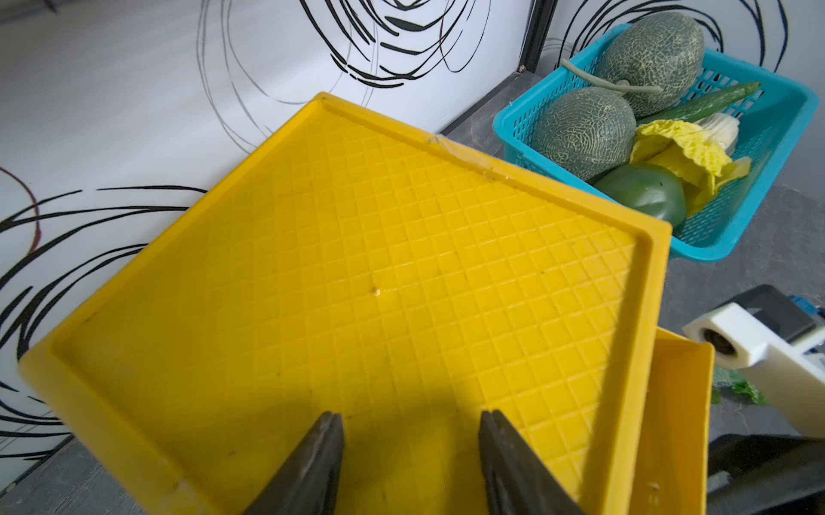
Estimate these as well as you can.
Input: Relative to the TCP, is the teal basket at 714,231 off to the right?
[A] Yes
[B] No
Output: A
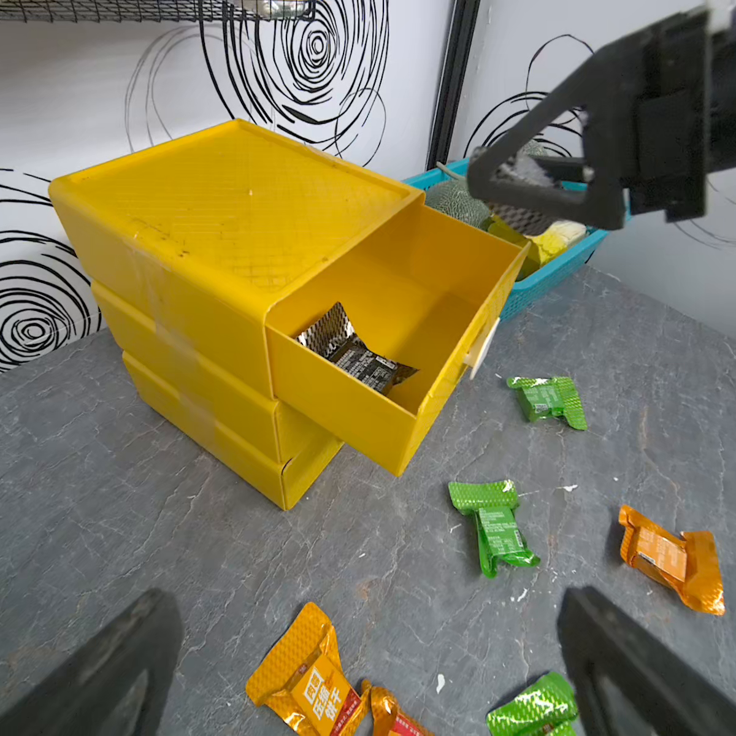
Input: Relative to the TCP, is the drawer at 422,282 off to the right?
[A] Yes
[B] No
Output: A
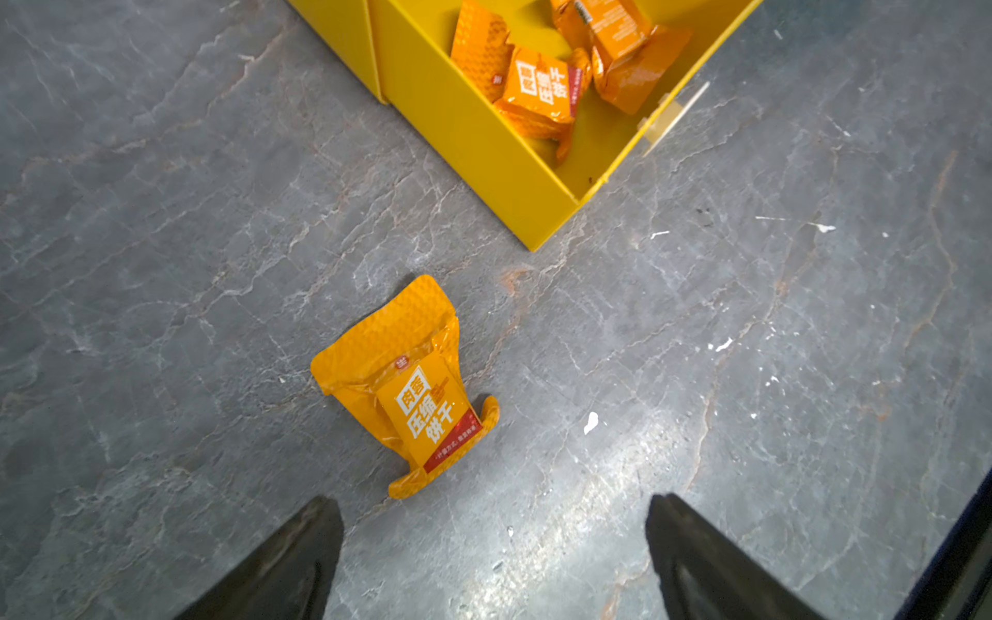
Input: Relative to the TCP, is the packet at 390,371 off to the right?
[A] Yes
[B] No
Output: B
